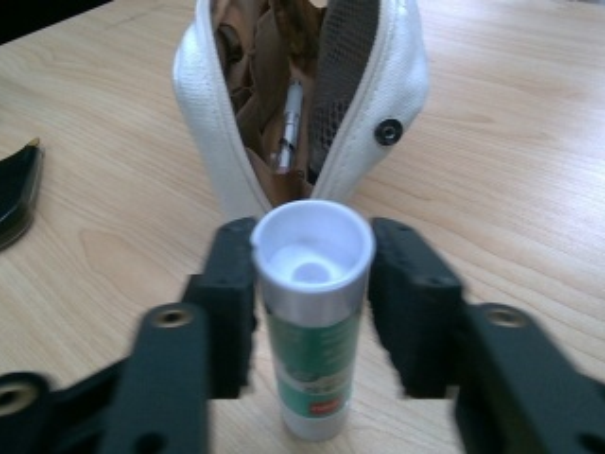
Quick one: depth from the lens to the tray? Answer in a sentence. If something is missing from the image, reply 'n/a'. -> n/a
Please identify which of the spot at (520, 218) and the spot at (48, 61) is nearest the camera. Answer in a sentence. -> Of the spot at (520, 218) and the spot at (48, 61), nearest the camera position is the spot at (520, 218).
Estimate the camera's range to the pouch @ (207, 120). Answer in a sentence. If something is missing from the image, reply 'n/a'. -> The pouch @ (207, 120) appears at a camera distance of 14.5 cm.
